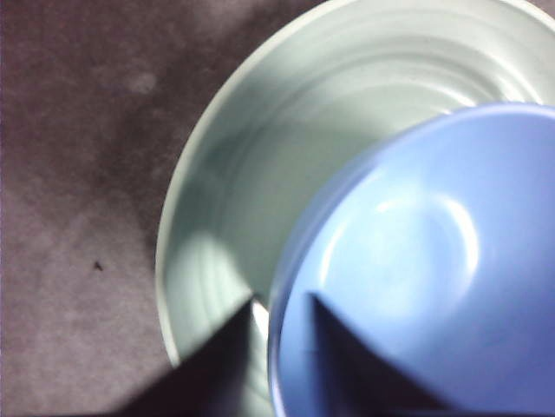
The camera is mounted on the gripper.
Is the spot at pixel (315, 339) more remote from the camera than the spot at pixel (120, 110)? True or false?
=> false
If I'm looking through this camera, how far away is the bowl near (434, 261)? Say it as you would aloud.
=> seventeen centimetres
distance from camera to the spot at pixel (297, 370)? Say it as you would aloud.
=> thirteen centimetres
Depth estimate for the plate near (259, 173), please. Say it as you would aloud.
=> fifteen centimetres
does the spot at pixel (5, 16) sit closer to the lens than the spot at pixel (31, 384) does
True or false?
=> true
